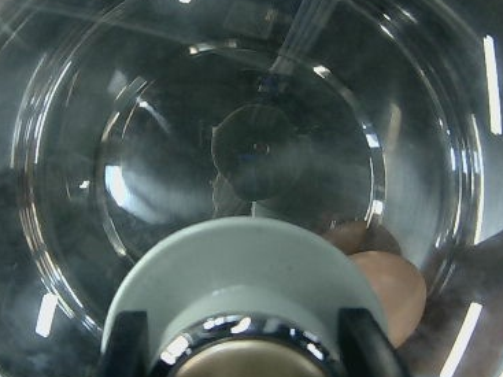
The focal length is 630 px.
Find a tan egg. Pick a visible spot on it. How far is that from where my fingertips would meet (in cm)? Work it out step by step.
Where the fingertips would meet: at (241, 345), depth ≈ 16.0 cm
Tan egg: at (396, 281), depth ≈ 25.4 cm
Forward = object depth − fingertip depth = 25.4 − 16.0 = 9.4 cm
Right of the fingertips ≈ 6.8 cm
Down from the fingertips ≈ 1.0 cm
Straight-line distance = √(forward² + right² + down²) = √(9.4² + 6.8² + 1.0²) = 11.6 cm
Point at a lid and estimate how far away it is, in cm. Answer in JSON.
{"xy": [232, 36], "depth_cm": 27.2}
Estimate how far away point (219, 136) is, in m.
0.292
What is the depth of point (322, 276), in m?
0.150
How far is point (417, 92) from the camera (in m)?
0.253
